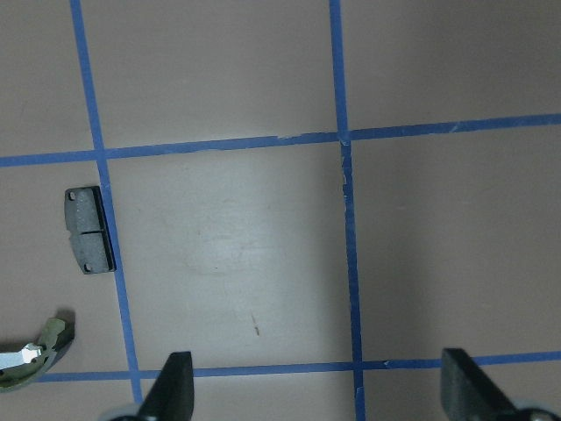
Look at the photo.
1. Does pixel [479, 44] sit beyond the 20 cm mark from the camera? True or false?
true
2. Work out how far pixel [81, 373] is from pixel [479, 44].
52.4 cm
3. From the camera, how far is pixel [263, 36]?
37.6 cm
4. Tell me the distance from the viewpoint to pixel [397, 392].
43.2 cm
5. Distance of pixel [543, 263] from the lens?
40.0 cm
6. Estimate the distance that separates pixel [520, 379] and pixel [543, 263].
12.6 cm
